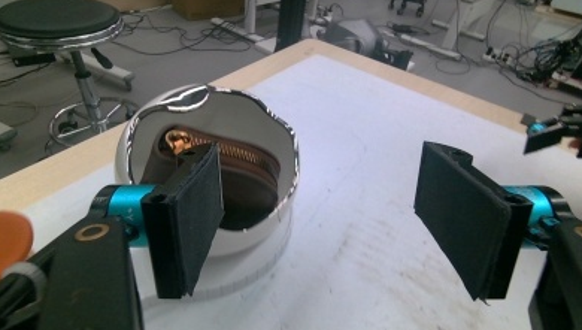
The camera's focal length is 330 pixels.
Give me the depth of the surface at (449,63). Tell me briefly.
The surface at (449,63) sits 236.6 cm from the camera.

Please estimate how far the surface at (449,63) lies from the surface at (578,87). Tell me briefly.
The real-world distance between the surface at (449,63) and the surface at (578,87) is approximately 83.0 cm.

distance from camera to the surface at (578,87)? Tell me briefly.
The camera sees the surface at (578,87) at a depth of 217.1 cm.

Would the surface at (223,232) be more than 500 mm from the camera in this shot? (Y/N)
N

